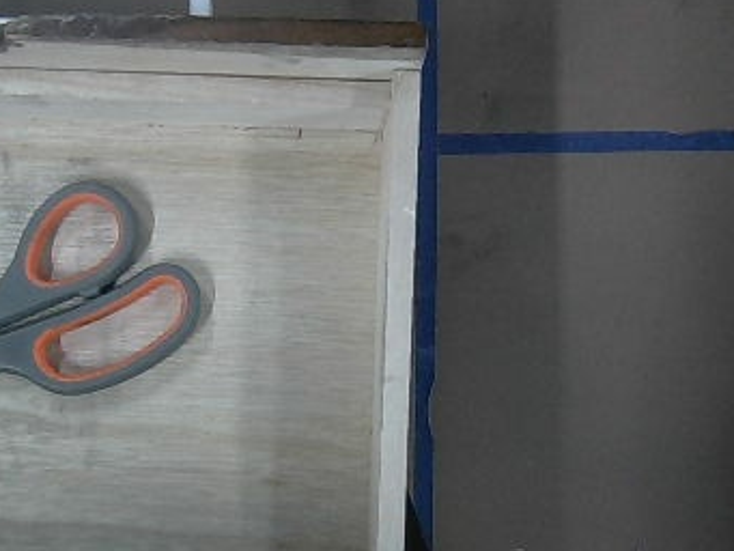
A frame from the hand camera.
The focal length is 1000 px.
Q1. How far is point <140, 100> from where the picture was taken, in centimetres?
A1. Around 36 cm.

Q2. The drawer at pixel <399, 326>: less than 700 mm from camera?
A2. Yes.

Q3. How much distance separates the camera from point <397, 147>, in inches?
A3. Around 14 in.

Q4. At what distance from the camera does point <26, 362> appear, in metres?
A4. Around 0.37 m.

